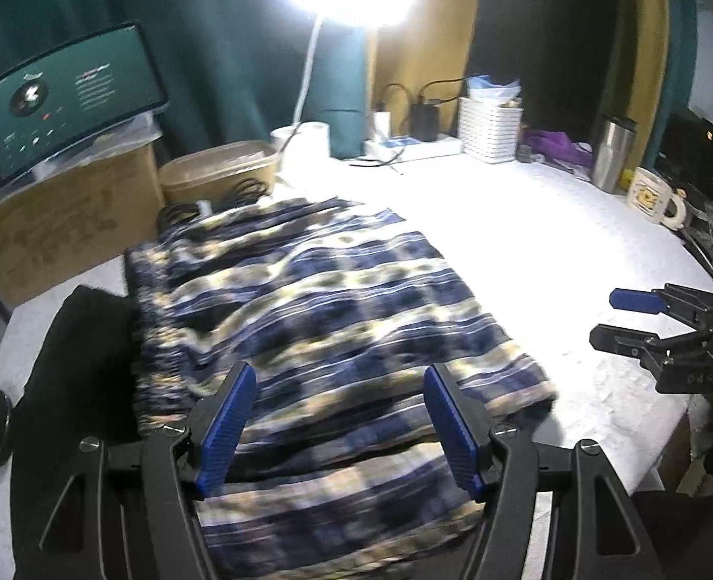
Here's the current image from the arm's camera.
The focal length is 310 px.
[request] Estimate depth: point 359,333. Round it. Write numbers in words.
[reply] eighteen centimetres
[request] Which of the two, point 92,339 or point 223,398, is further from the camera?
[reply] point 92,339
[request] I'm checking: point 380,83 further than 20 centimetres from the camera?
[reply] yes
[request] What's the distance between point 383,422 and point 223,398? Round it. Write numbers in words.
[reply] nine centimetres
[request] What's the camera depth reading for point 445,238? Round it. Write numbers in words.
[reply] thirty-four centimetres
[request] Estimate the distance between the camera and point 383,422. Round it. Write numbers in words.
[reply] fifteen centimetres
[request] Estimate how far from the lens point 208,325 is. Round it. Write numbers in words.
[reply] eighteen centimetres
